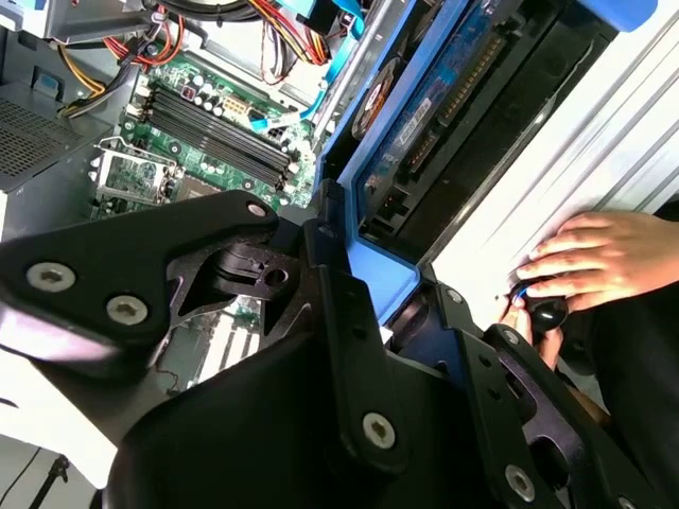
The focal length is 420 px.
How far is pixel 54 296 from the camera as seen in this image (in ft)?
0.200

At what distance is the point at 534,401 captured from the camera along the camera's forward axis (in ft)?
0.333

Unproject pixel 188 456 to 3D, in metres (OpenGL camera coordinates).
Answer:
(-0.020, -0.027, -0.055)

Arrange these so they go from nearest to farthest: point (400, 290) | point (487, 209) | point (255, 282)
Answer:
point (255, 282) → point (400, 290) → point (487, 209)

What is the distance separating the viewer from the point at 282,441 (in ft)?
0.207

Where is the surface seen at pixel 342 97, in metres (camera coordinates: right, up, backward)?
(0.003, 0.108, -0.292)

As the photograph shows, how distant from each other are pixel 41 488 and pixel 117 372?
4.992ft

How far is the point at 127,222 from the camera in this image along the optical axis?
82 millimetres

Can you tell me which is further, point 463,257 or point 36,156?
point 463,257

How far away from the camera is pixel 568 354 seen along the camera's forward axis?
3.053 feet

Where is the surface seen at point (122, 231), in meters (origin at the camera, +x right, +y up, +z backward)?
(-0.041, 0.004, -0.079)

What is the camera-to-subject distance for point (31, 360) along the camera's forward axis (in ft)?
0.199

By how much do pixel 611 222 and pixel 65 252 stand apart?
0.483m

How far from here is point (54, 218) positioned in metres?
0.352

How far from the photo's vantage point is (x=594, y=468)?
0.275 feet

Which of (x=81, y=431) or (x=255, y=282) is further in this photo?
(x=255, y=282)

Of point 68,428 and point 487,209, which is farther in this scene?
point 487,209

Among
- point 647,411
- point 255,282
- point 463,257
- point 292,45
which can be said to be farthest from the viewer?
point 647,411

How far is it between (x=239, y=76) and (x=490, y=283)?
352 millimetres

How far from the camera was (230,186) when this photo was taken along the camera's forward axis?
0.411 m

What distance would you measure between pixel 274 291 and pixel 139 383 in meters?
0.052

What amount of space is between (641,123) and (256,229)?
1.450 ft
